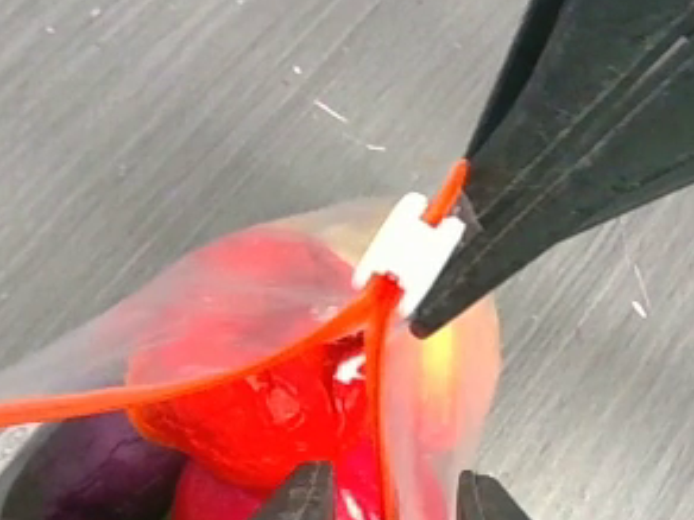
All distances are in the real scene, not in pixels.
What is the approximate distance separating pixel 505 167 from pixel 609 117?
0.055 feet

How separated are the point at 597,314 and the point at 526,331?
0.04 metres

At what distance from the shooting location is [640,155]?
0.437ft

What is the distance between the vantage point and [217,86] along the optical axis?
0.43m

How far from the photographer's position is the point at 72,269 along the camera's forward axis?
0.39 meters

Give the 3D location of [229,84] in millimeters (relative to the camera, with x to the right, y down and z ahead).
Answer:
(-52, -77, 435)

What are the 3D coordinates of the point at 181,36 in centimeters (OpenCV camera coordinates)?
(-7.3, -9.9, 43.9)

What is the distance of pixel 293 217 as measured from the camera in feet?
1.32

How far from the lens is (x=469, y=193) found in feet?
0.47

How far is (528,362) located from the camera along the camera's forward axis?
41.5 centimetres

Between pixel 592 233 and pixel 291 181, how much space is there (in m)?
0.14

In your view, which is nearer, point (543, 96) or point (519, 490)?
point (543, 96)

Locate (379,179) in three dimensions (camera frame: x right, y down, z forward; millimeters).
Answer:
(15, -36, 433)

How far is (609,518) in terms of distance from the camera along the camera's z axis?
396 mm

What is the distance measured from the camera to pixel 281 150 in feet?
1.41

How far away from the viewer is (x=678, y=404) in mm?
422

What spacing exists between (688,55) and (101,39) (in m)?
0.35

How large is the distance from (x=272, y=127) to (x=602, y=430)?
0.663 ft

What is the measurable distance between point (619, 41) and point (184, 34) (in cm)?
33.6
